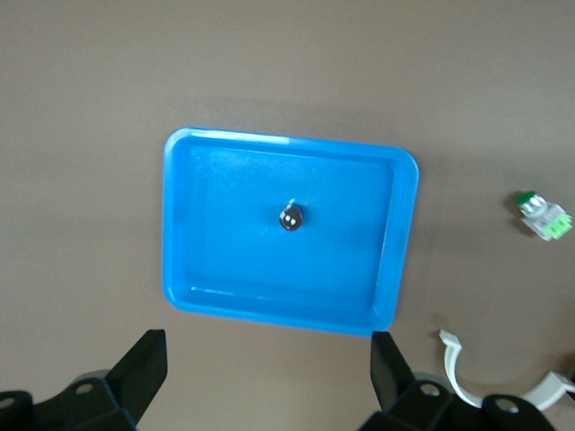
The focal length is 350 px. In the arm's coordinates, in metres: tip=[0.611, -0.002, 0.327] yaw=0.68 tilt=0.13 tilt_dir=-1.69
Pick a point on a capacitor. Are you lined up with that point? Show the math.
Capacitor: pixel (290, 217)
Where the gripper would land: (305, 220)
Gap right in the image ≈ -0.017 m
Gap up in the image ≈ 0.012 m
Image right, in the arm's axes = (cos(yaw), sin(yaw)) = (cos(0.68), sin(0.68)) = (0.778, 0.629)
Image up, in the arm's axes = (-sin(yaw), cos(yaw)) = (-0.629, 0.778)
Move = gap right · image right + gap up · image up = -0.017 · (0.778, 0.629) + 0.012 · (-0.629, 0.778) = (-0.021, -0.001) m
New position = tip + move = (0.611, -0.002) + (-0.021, -0.001) = (0.590, -0.003) m
Distance to move = √((-0.021)² + (-0.001)²) = 0.021 m
Lined up (within 0.02 m)? 0.021 ≥ 0.02, so no
